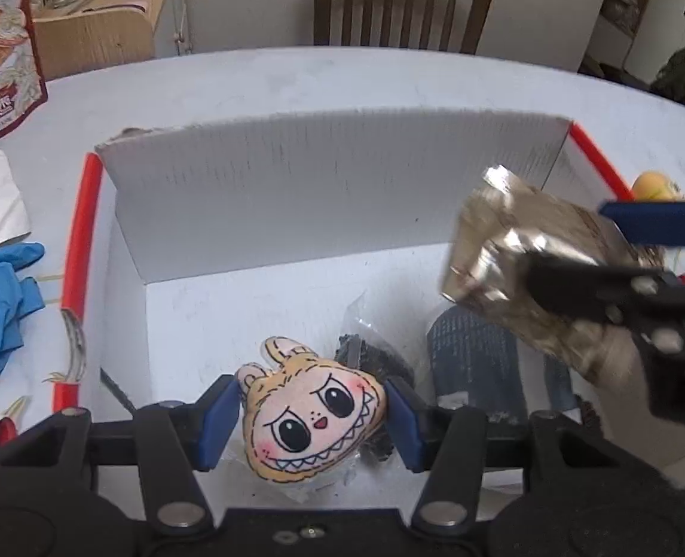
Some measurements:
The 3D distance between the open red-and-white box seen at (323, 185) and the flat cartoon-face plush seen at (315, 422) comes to 14.6 cm.
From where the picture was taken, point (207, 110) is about 38.5 cm away.
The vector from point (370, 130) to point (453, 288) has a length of 10.7 cm.
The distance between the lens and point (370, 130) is 22.2 cm.
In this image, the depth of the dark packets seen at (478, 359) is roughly 21.7 cm.
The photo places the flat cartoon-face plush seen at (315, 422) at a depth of 13.1 cm.
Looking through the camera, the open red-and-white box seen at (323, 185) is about 24.2 cm away.
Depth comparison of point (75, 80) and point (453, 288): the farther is point (75, 80).
